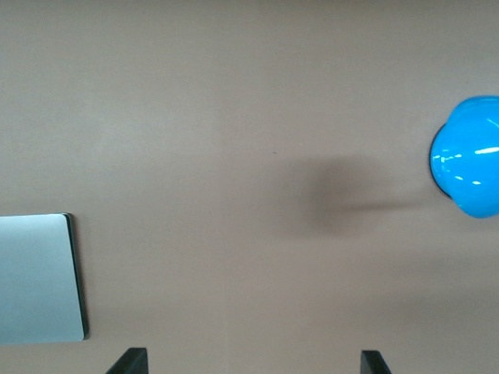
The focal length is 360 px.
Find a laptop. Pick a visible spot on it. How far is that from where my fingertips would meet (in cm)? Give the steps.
Where the fingertips would meet: pixel (257, 357), depth ≈ 16.4 cm
Laptop: pixel (31, 298), depth ≈ 57.9 cm
Ahead = object depth - fingertip depth = 57.9 - 16.4 = 41.5 cm
Right of the fingertips ≈ -39.4 cm
Down from the fingertips ≈ 5.8 cm
Distance = √(ahead² + right² + down²) = √(41.5² + (-39.4)² + 5.8²) = 57.5 cm
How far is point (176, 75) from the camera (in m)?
0.546
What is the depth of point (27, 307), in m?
0.581
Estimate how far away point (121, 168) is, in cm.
56.4
